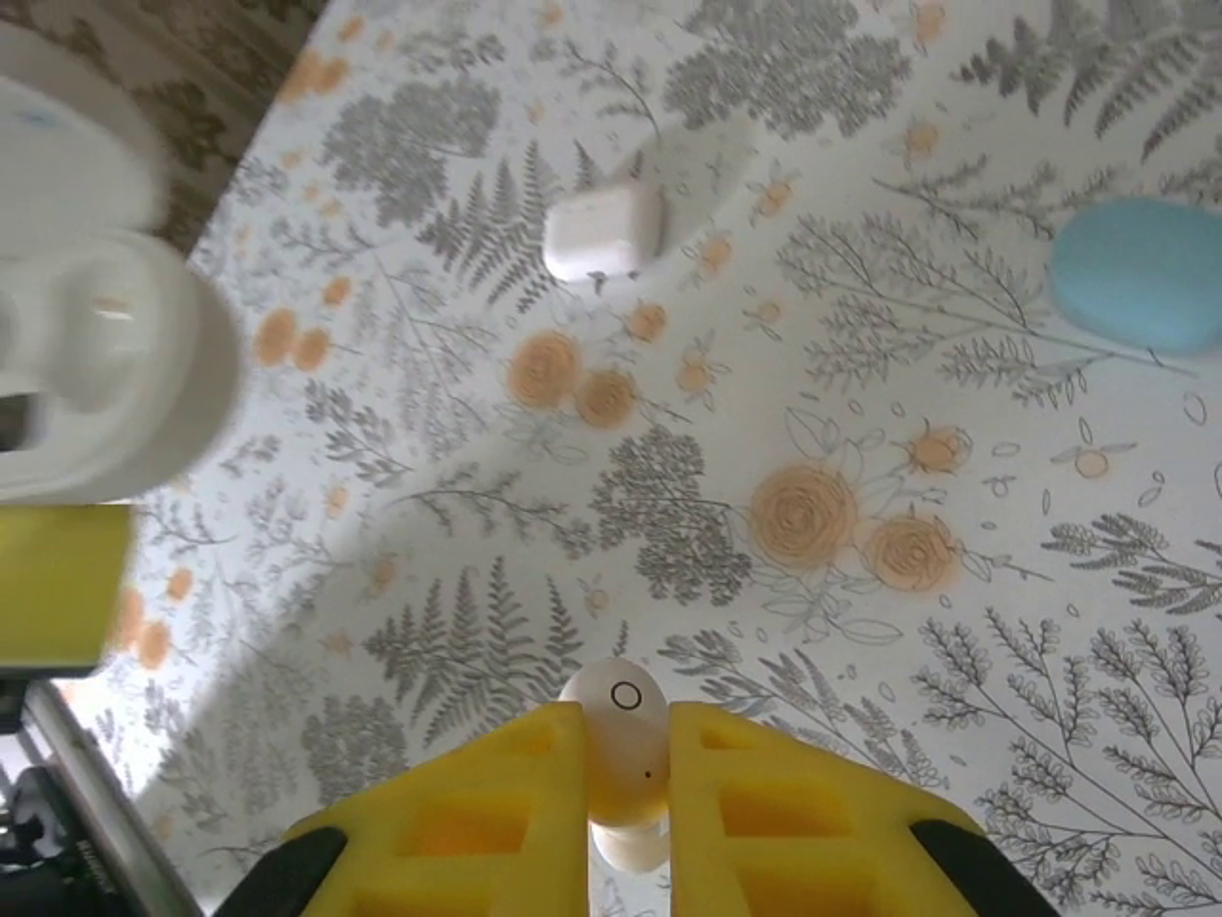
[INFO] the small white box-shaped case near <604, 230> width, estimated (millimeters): 57
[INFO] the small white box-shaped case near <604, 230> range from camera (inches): 13.5
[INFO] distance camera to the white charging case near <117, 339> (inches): 4.0
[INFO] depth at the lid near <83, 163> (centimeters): 9.9
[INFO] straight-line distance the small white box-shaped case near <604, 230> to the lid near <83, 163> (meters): 0.261
